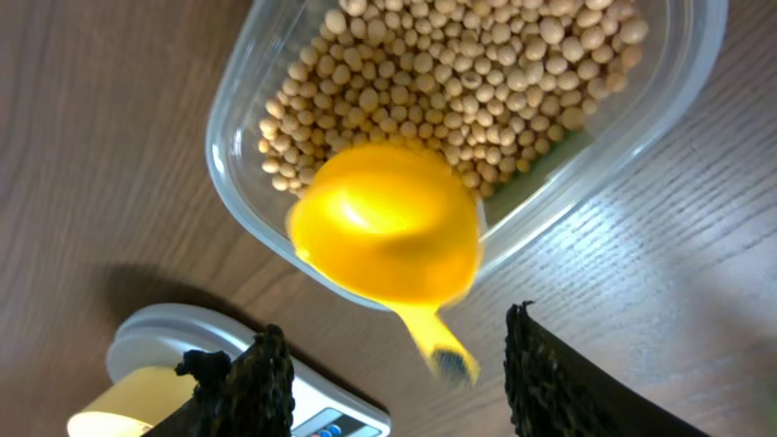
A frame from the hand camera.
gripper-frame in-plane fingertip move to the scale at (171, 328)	Left by 6.0 inches, down by 4.7 inches.
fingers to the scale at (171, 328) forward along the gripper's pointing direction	5.9 inches.
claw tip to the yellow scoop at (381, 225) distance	2.2 inches.
